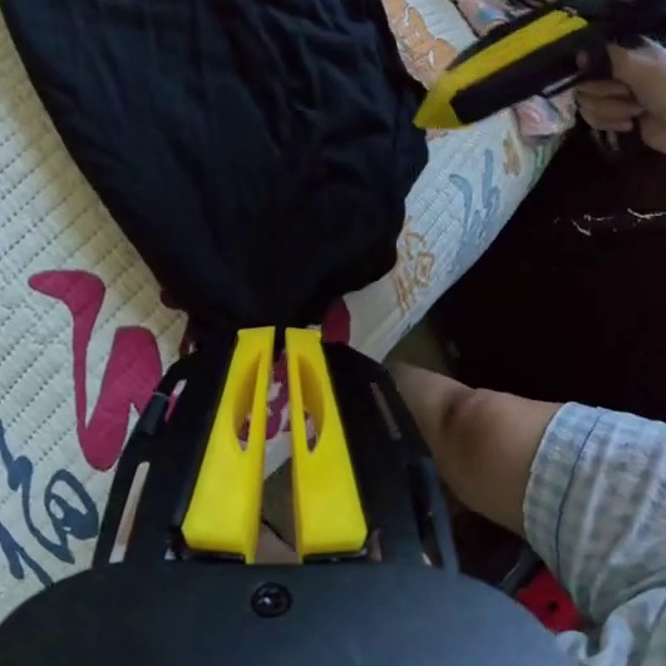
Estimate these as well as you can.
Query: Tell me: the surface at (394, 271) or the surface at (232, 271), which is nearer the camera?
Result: surface at (232, 271)
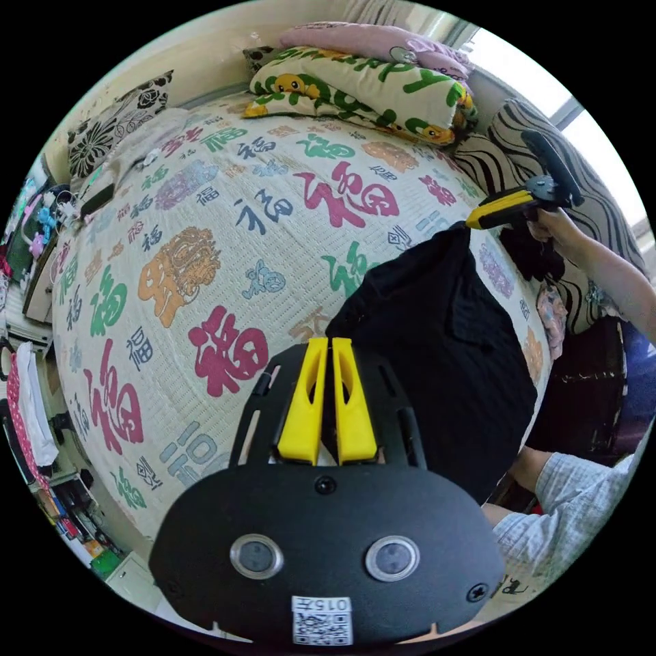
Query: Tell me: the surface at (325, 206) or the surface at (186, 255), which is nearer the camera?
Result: surface at (186, 255)
